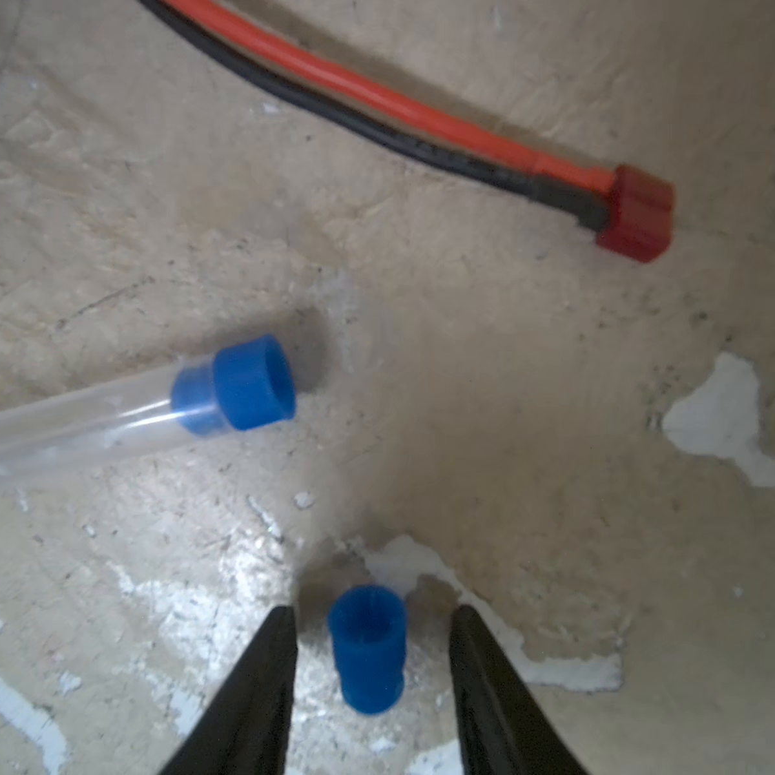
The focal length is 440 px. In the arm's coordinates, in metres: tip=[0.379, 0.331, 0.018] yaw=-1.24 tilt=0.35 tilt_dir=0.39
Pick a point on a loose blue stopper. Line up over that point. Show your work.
Loose blue stopper: at (367, 647)
Spot straight below the gripper: (372, 634)
Error right in the picture ≈ -0.001 m
Error up in the picture ≈ 0.004 m
Picture right, in the arm's axes = (cos(yaw), sin(yaw)) = (cos(-1.24), sin(-1.24)) = (0.325, -0.946)
Picture up, in the arm's axes = (-sin(yaw), cos(yaw)) = (0.946, 0.325)
Move = error right × picture right + error up × picture up = -0.001 × (0.325, -0.946) + 0.004 × (0.946, 0.325) = (0.003, 0.002) m
Goal = tip + move = (0.379, 0.331) + (0.003, 0.002) = (0.382, 0.333) m
Length of the move = √(0.003² + 0.002²) = 0.004 m
Lined up before moving (within 0.02 m)? 0.004 < 0.02, so yes
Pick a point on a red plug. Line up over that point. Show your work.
Red plug: at (635, 214)
Spot straight below the gripper: (372, 634)
Error right in the picture ≈ 0.045 m
Error up in the picture ≈ 0.080 m
Picture right, in the arm's axes = (cos(yaw), sin(yaw)) = (cos(-1.24), sin(-1.24)) = (0.325, -0.946)
Picture up, in the arm's axes = (-sin(yaw), cos(yaw)) = (0.946, 0.325)
Move = error right × picture right + error up × picture up = 0.045 × (0.325, -0.946) + 0.080 × (0.946, 0.325) = (0.090, -0.017) m
Goal = tip + move = (0.379, 0.331) + (0.090, -0.017) = (0.469, 0.314) m
Length of the move = √(0.090² + (-0.017)²) = 0.092 m
Lined up before moving (within 0.02 m)? 0.092 ≥ 0.02, so no
